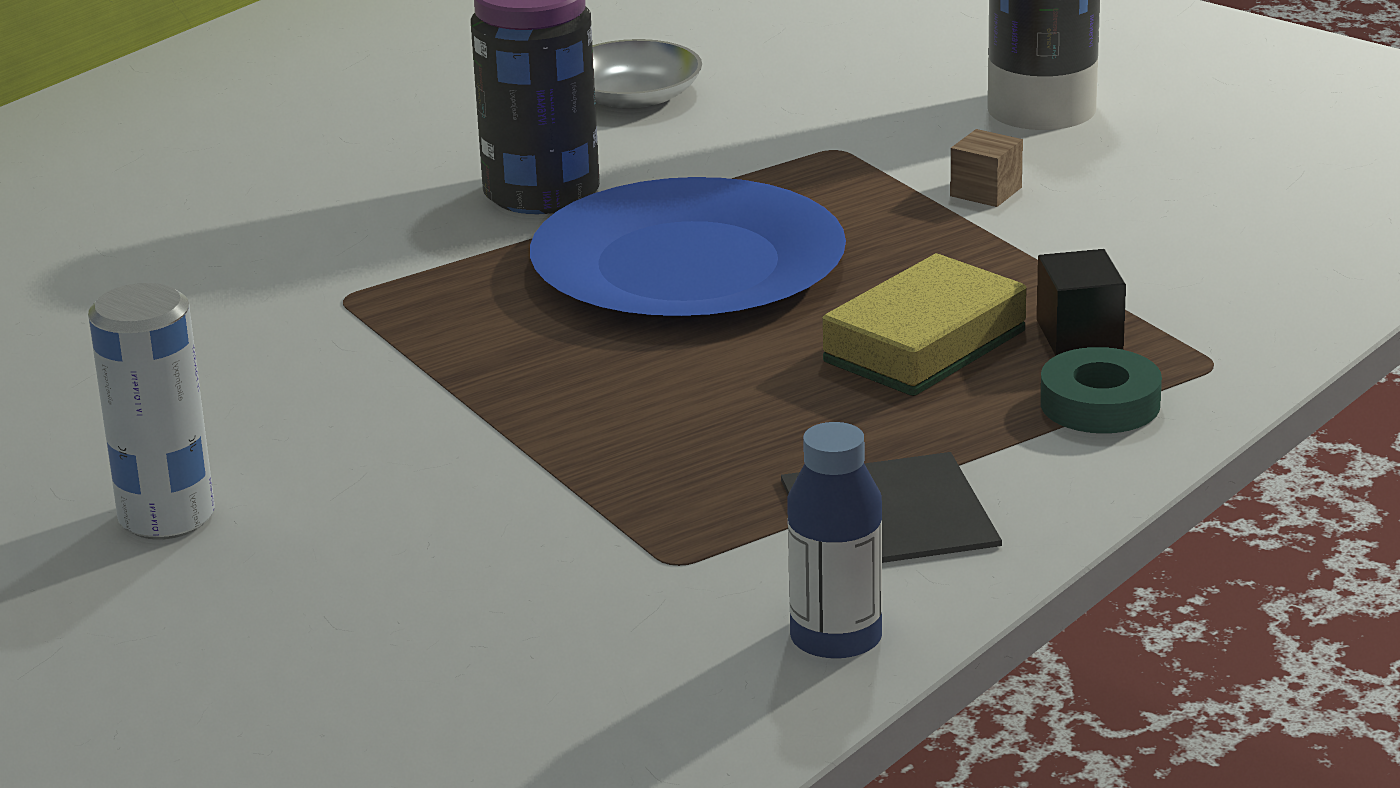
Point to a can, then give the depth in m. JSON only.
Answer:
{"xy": [152, 410], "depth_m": 1.607}

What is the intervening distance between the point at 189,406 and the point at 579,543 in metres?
0.221

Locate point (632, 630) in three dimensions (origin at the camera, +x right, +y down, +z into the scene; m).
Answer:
(-0.035, 0.122, 1.556)

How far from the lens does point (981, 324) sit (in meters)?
1.790

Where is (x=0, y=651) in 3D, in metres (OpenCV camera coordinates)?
(-0.360, 0.132, 1.557)

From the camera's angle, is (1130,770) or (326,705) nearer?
(326,705)

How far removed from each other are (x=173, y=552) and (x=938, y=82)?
0.768m

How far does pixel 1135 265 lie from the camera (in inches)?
74.99

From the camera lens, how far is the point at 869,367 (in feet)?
5.828

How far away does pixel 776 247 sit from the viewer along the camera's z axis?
193.1 centimetres

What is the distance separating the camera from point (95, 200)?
204.0 centimetres

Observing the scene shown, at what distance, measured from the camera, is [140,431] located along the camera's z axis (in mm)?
1613

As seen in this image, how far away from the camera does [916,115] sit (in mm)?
2121

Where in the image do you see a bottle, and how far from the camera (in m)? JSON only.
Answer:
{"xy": [835, 546], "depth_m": 1.495}

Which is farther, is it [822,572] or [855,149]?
[855,149]

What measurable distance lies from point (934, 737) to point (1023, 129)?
68.1 centimetres

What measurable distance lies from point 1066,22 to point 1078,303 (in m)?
0.339

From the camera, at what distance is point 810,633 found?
152.5 centimetres

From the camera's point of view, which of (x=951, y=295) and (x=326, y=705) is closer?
(x=326, y=705)
